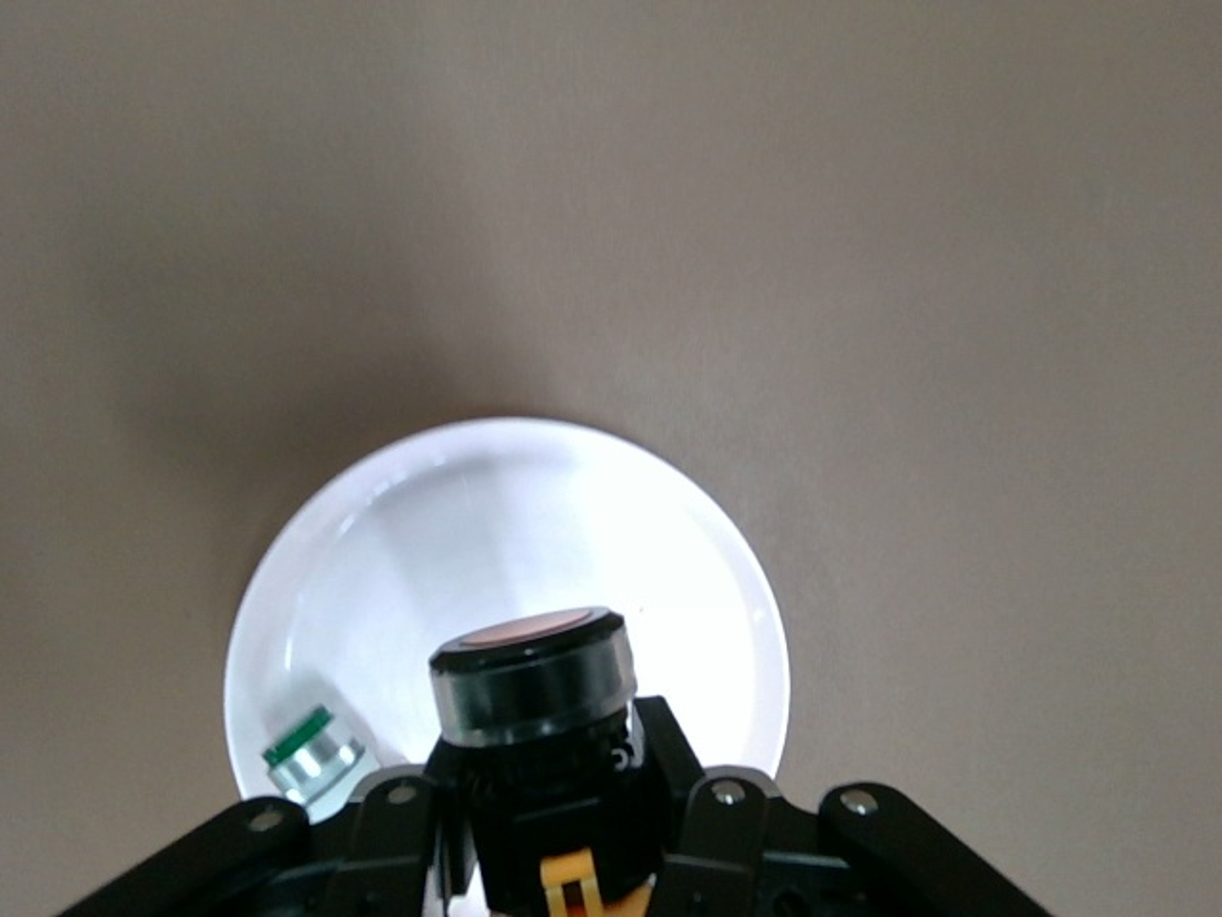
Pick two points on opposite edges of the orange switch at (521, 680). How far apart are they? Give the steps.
True span ≈ 3.3 cm
Opposite edges: (435, 700), (631, 656)
Span in pixels = √((631 − 435)² + (700 − 656)²) = 201 px
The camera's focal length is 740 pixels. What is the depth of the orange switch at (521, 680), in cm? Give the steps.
Distance = focal length × true span ÷ span in pixels = 740 × 3.3 ÷ 201 = 12.1 cm
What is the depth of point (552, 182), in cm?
25.0
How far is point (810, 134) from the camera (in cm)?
25.8
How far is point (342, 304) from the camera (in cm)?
24.6
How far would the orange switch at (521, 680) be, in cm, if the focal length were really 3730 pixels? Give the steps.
Distance = focal length × true span ÷ span in pixels = 3730 × 3.3 ÷ 201 = 61.2 cm
